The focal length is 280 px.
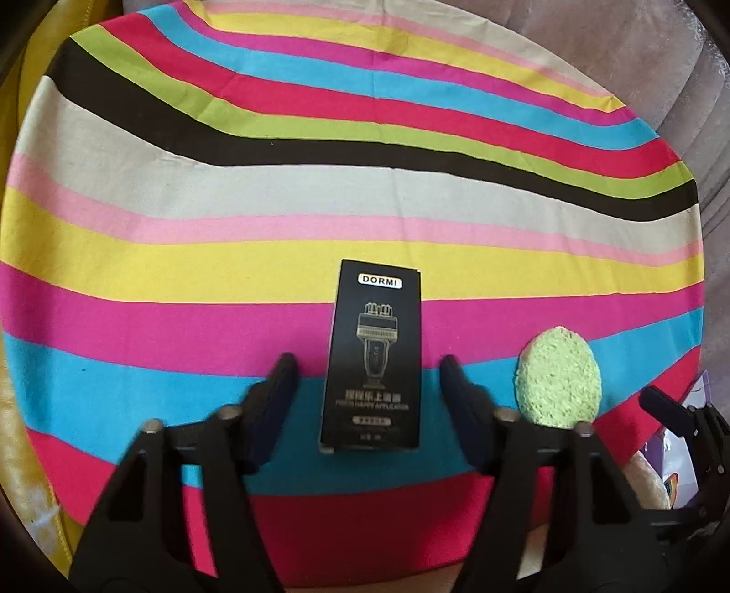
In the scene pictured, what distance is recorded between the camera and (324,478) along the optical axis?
4.42 inches

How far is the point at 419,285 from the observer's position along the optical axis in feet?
0.42

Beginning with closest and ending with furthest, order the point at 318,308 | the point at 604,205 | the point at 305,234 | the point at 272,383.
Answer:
the point at 272,383 → the point at 318,308 → the point at 305,234 → the point at 604,205

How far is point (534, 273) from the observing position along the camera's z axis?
19.7 centimetres

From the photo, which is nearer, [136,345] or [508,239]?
[136,345]

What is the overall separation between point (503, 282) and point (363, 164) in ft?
0.49

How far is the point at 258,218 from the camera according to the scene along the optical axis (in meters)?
0.18

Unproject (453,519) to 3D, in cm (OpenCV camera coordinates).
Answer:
(4.6, 12.5, 10.7)

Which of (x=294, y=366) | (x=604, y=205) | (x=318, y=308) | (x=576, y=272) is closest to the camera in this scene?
(x=294, y=366)

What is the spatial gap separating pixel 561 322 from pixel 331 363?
0.18 metres

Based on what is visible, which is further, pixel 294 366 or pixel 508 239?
pixel 508 239

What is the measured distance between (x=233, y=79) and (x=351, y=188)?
0.20 metres

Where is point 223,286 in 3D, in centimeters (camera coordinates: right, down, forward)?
(-8.6, 0.0, 15.1)

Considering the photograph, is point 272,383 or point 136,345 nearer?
point 272,383

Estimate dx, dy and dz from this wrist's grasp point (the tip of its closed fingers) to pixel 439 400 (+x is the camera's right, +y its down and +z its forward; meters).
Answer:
(0.039, 0.027, 0.010)

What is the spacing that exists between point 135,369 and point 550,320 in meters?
0.28

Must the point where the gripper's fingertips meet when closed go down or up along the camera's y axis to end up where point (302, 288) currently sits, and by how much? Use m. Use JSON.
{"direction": "up", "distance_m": 0.034}

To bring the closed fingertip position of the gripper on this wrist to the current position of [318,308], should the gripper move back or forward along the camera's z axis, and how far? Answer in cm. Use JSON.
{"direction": "forward", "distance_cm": 2.5}

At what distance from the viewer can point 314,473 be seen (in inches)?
4.43

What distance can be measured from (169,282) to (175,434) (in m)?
0.12

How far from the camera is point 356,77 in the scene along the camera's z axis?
0.971 feet

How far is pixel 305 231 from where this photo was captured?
180mm

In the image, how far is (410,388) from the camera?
10.5 cm

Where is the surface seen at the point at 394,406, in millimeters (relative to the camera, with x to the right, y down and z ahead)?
(10, 46, 101)

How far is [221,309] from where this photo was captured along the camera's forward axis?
0.14m

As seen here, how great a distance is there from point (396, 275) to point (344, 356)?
44mm

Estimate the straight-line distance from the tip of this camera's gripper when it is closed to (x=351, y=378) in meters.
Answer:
0.03
